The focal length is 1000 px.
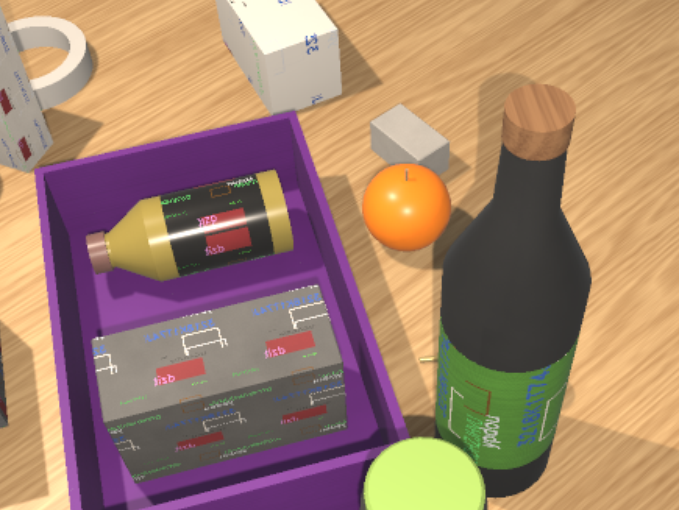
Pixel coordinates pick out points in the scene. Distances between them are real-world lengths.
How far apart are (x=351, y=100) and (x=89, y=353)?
32.4 cm

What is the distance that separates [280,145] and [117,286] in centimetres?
16.6

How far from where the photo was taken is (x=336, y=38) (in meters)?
0.836

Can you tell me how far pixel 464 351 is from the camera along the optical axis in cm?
52.7

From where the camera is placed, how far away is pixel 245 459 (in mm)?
661

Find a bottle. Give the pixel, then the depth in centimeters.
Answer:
[197,230], 71.8 centimeters

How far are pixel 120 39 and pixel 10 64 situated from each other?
0.183 m

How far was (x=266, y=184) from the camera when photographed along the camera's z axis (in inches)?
28.80

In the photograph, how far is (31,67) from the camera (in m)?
0.931

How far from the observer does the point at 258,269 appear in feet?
2.502

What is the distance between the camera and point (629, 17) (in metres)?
0.929

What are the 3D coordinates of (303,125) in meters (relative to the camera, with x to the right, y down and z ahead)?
(-0.031, -0.111, 0.863)

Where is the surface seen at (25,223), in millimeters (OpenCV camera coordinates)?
(-255, -25, 809)

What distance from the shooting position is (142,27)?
960 millimetres

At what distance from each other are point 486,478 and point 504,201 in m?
0.227
